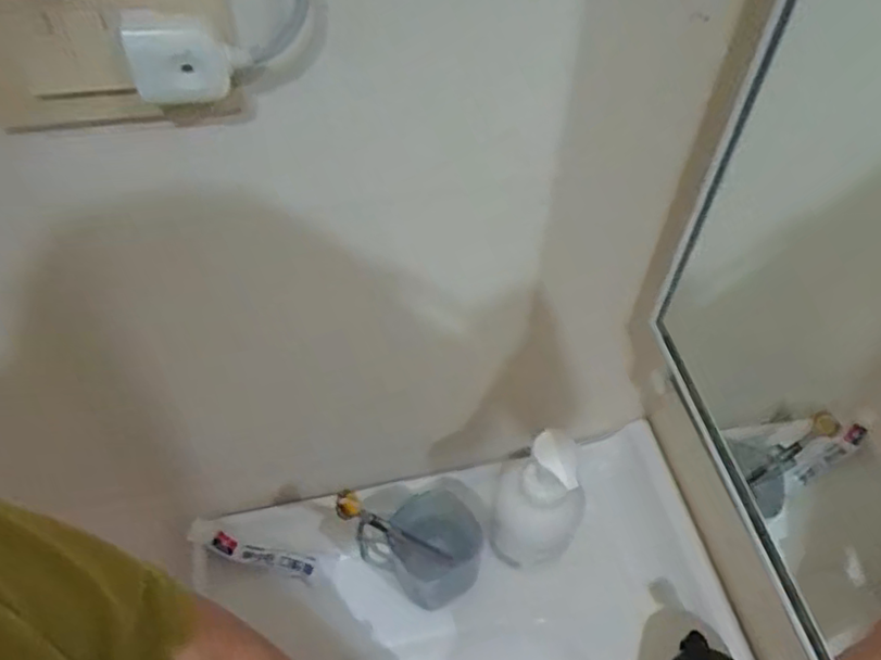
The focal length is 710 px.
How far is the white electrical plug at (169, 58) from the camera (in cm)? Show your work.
Endpoints: (125, 58), (233, 58)
Real size ≈ 5.1 cm
Size in pixels = 233 − 125 = 108 px
Distance from the camera = focal length × real size / size in pixels = 710 × 5.1 / 108 = 33.5 cm
